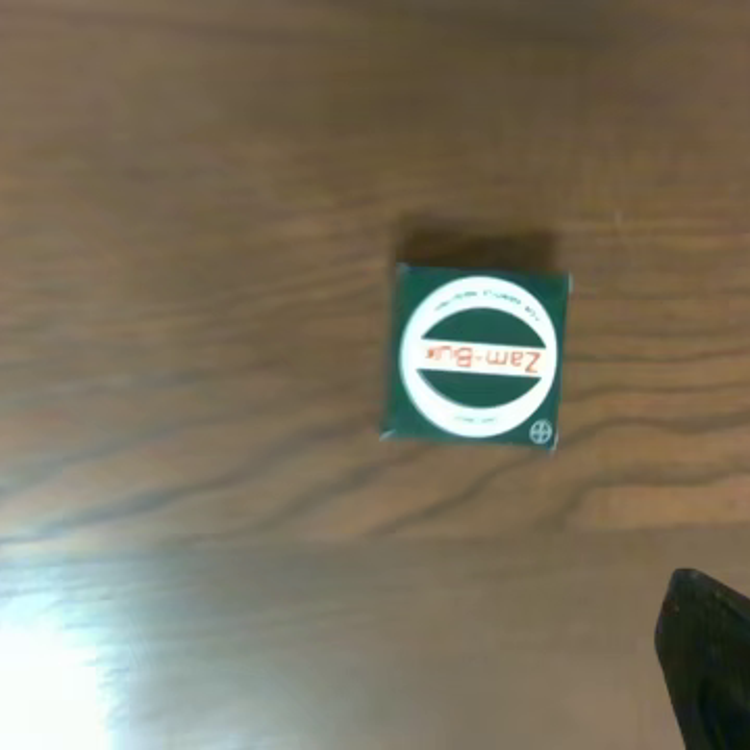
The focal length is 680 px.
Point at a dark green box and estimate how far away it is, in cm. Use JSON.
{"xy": [480, 319], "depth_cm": 23.5}
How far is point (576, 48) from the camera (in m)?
0.258
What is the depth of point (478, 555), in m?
0.267
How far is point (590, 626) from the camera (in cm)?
27.3
